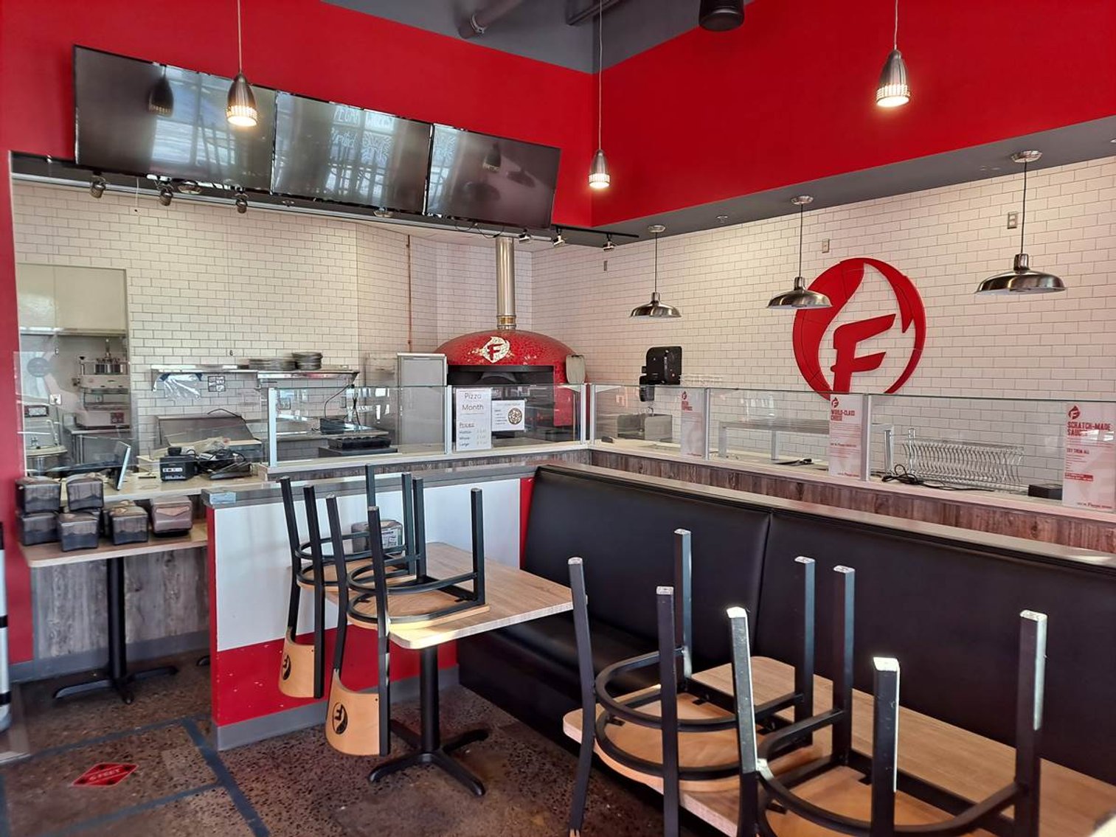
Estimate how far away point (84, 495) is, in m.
4.030
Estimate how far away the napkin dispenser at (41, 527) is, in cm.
404.6
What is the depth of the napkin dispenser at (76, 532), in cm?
392.1
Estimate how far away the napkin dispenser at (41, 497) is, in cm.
407.4
